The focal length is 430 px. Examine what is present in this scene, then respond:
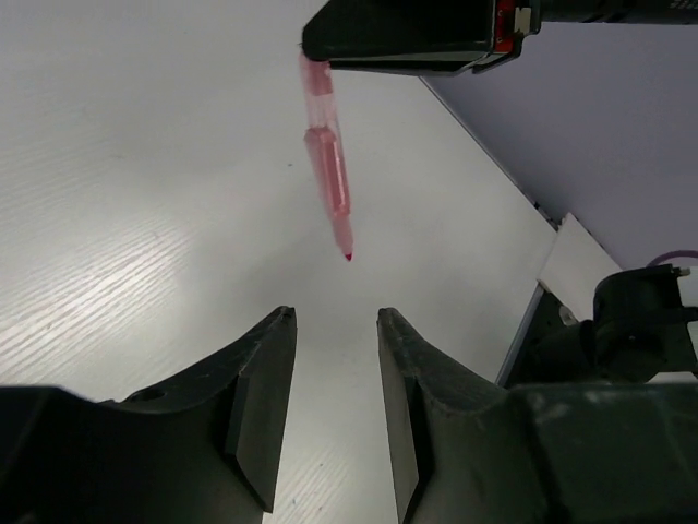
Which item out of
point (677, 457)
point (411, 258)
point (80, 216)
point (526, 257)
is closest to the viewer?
point (677, 457)

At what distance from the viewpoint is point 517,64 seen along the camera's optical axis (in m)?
0.582

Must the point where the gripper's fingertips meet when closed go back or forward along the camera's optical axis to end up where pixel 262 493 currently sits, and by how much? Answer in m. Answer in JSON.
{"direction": "back", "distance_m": 0.054}

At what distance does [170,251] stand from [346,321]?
0.142 metres

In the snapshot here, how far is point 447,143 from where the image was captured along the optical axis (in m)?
0.551

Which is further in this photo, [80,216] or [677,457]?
[80,216]

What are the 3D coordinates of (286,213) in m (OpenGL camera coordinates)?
(-0.056, 0.046, -0.362)

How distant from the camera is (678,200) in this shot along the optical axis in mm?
565

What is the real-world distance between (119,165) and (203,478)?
29.6 centimetres

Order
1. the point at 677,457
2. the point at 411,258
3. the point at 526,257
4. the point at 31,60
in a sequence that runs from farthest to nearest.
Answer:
the point at 526,257 → the point at 411,258 → the point at 31,60 → the point at 677,457

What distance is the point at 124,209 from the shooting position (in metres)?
0.288

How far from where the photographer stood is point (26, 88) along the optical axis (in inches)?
11.38

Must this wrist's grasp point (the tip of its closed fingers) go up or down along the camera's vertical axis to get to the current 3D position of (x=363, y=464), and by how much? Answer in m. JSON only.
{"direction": "down", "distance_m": 0.122}

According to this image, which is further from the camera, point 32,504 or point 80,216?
point 80,216

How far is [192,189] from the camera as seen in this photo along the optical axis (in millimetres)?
323

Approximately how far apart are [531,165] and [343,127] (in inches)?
13.39

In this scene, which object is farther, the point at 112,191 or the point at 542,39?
the point at 542,39

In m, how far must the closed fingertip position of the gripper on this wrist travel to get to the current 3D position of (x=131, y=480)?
0.104

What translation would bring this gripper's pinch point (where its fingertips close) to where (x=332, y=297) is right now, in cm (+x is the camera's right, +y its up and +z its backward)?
(-1.0, -0.8, -19.9)

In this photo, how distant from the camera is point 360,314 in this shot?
355 mm

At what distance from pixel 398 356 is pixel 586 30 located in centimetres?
59.8

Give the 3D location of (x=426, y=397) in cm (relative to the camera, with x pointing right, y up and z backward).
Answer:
(1.2, -2.1, -6.8)

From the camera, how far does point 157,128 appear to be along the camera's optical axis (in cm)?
33.0

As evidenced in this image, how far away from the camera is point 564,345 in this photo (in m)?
0.405

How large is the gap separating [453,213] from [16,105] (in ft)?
1.312

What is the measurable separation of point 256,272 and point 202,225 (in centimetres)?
5.3

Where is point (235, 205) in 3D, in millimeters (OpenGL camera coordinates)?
(-93, 49, -337)
